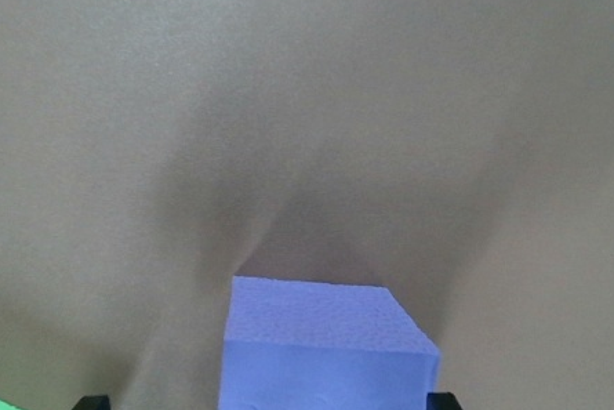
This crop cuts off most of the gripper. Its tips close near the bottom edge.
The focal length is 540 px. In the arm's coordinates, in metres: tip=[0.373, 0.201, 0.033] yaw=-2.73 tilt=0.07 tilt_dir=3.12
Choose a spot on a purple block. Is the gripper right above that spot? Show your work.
Purple block: pixel (320, 406)
Where the gripper would land: (268, 402)
Gap right in the picture ≈ 0.014 m
Gap up in the picture ≈ 0.010 m
Picture right, in the arm's axes = (cos(yaw), sin(yaw)) = (cos(-2.73), sin(-2.73)) = (-0.916, -0.400)
Picture up, in the arm's axes = (-sin(yaw), cos(yaw)) = (0.400, -0.916)
Move = gap right · picture right + gap up · picture up = 0.014 · (-0.916, -0.400) + 0.010 · (0.400, -0.916) = (-0.009, -0.015) m
Goal = tip + move = (0.373, 0.201) + (-0.009, -0.015) = (0.364, 0.186) m
Distance to move = √((-0.009)² + (-0.015)²) = 0.017 m
Lined up (within 0.02 m)? 0.017 < 0.02, so yes
